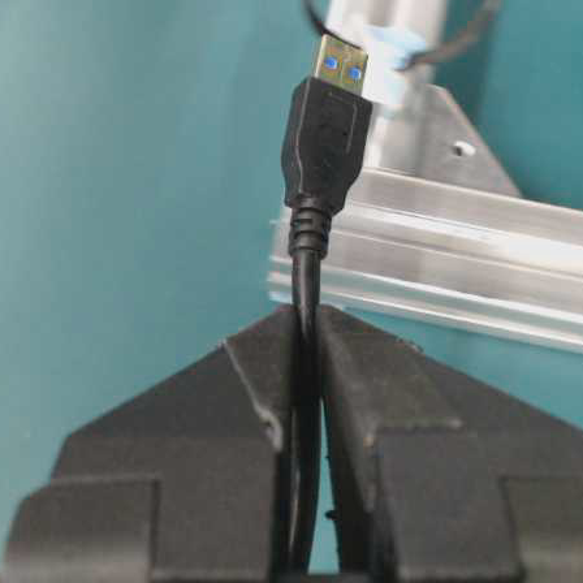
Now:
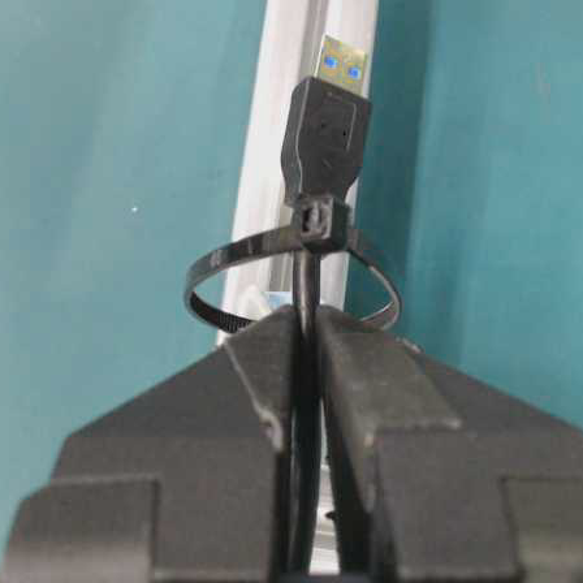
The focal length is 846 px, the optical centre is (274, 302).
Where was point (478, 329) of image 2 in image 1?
[550, 106]
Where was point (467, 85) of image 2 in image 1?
out of view
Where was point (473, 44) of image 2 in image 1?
out of view
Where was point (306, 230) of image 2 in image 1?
moved
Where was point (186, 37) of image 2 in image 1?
out of view
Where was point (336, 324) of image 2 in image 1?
on the gripper
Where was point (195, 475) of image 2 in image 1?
on the gripper
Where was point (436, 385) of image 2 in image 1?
on the gripper
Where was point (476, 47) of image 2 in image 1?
out of view
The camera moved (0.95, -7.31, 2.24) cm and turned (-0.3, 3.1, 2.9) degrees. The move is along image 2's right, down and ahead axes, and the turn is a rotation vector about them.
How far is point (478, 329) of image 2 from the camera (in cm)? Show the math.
Same point in image 1: (550, 106)
Lens distortion: small
Corrected for the turn = (550, 106) rotated by (0.3, -3.1, -2.9) degrees = (490, 92)
Parallax in y = 92 - 329 = -237 px
Pixels from centre = 92 - 302 = -210 px
Depth = (focal length * move down - pixels from centre * move ahead) / parallax = (846 * (-7.31) - (-210) * 2.24) / (-237) = (-6184.26 - (-470.4)) / (-237) = -5713.86 / (-237) = 24.1 cm
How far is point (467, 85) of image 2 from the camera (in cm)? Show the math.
Same point in image 1: out of view, so can't triangulate
Estimated depth ≈ 26.0 cm
